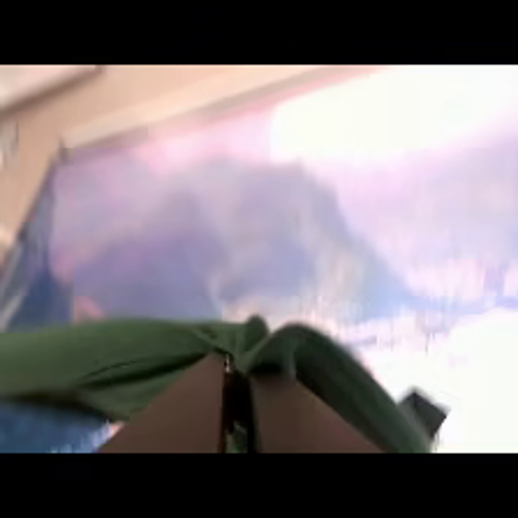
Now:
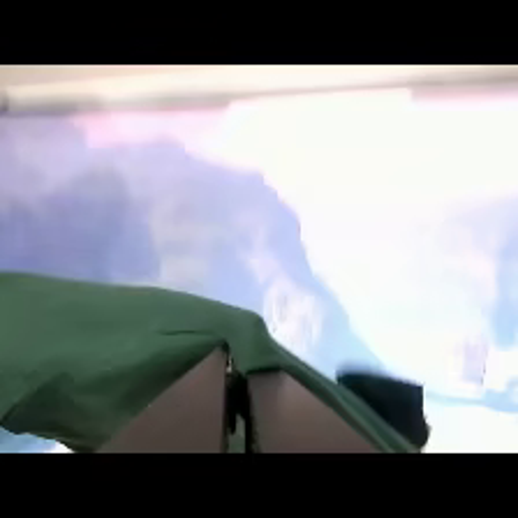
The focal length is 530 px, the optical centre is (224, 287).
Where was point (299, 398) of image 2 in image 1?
on the gripper
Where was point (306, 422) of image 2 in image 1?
on the gripper
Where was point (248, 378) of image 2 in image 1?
on the gripper
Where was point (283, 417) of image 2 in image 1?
on the gripper
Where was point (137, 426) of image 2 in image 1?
on the gripper
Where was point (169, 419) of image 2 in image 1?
on the gripper
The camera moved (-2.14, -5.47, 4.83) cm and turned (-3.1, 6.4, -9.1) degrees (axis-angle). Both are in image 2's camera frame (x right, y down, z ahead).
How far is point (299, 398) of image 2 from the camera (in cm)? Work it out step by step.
In image 1: it moves with the camera, so can't triangulate
Depth ≈ 12.4 cm
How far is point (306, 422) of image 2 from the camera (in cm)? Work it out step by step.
In image 1: it moves with the camera, so can't triangulate
Depth ≈ 11.2 cm
